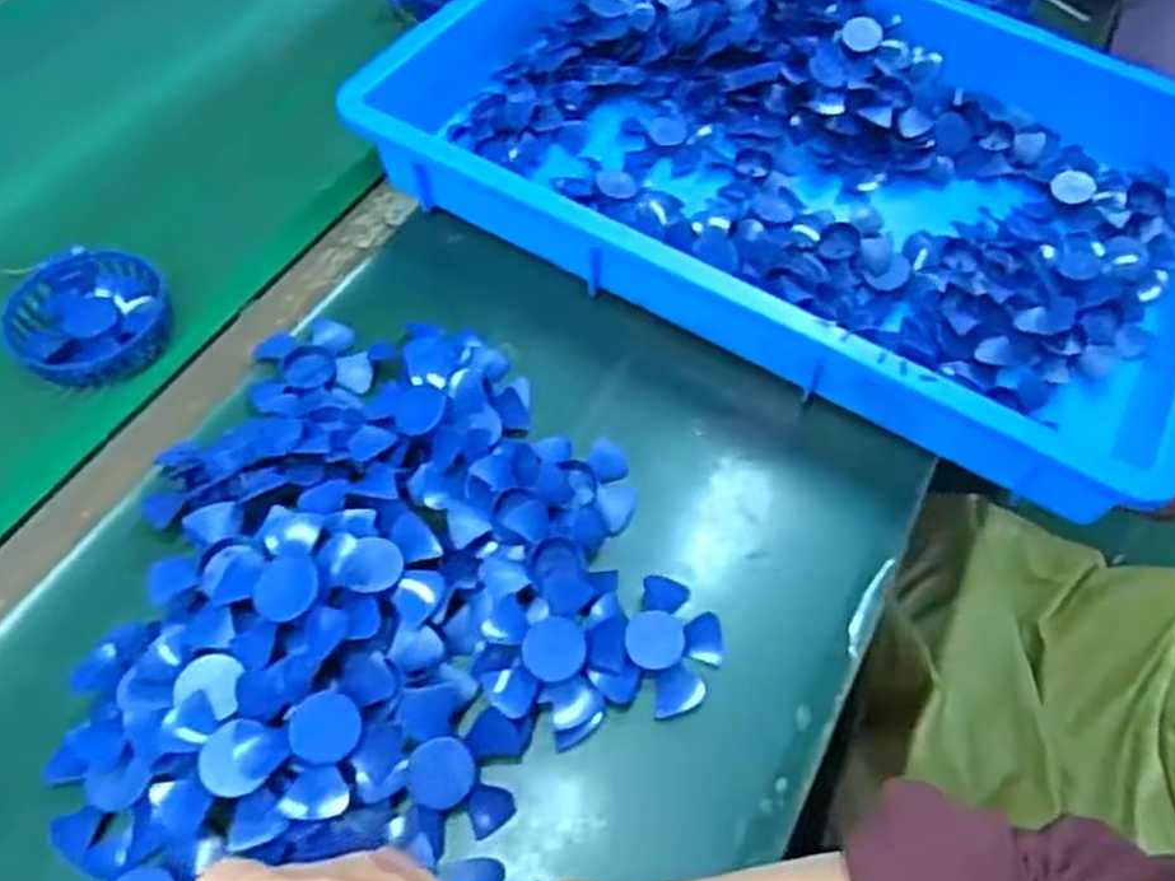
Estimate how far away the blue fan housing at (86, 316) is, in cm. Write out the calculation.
Edge pixels: (0, 316), (172, 316)
Actual size ≈ 10.8 cm
Apparent size = 172 - 0 = 172 px
Focal length ≈ 930 px
Depth = focal length × actual size / apparent size = 930 × 10.8 / 172 = 58.4 cm
